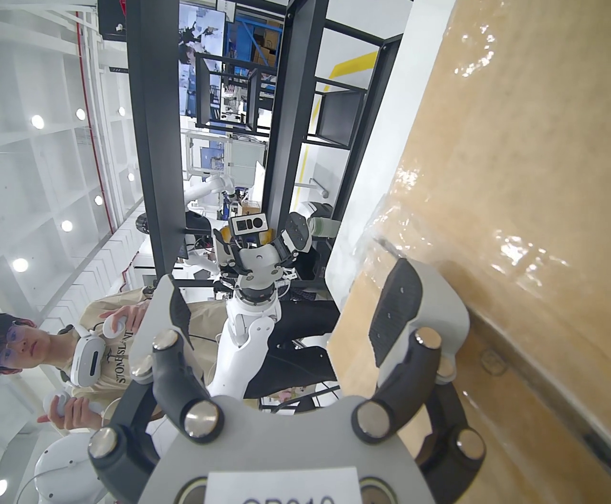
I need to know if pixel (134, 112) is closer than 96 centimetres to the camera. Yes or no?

yes

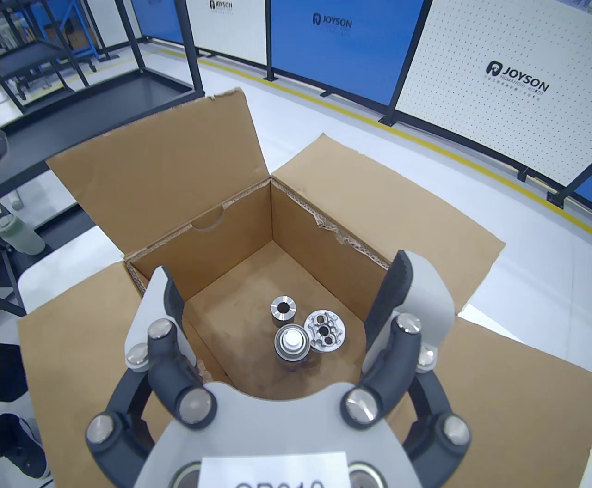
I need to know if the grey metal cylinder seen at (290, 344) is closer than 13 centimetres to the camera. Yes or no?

no

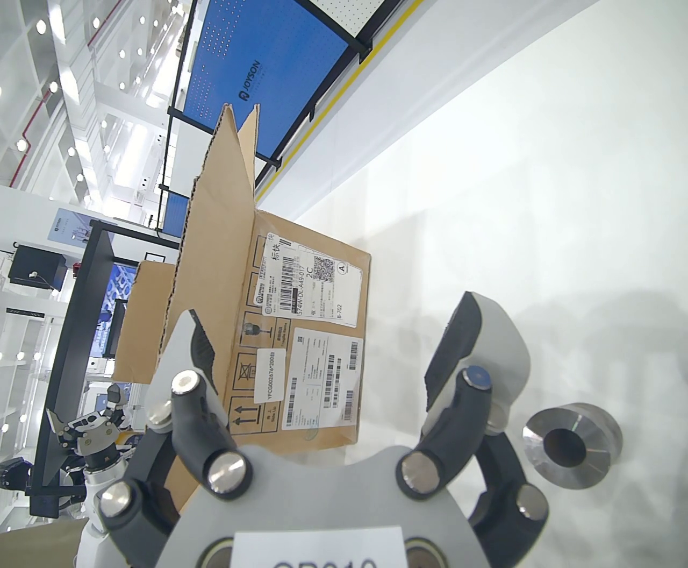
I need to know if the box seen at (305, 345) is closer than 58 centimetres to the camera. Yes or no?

yes

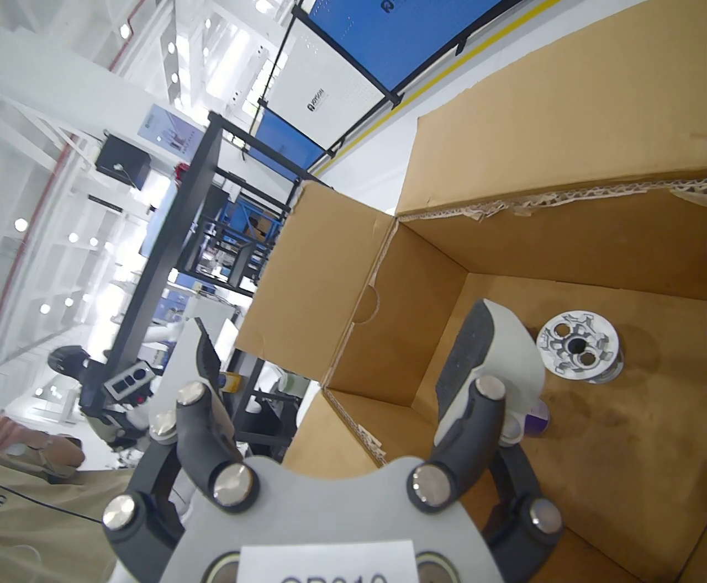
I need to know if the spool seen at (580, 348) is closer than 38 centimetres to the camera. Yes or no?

yes

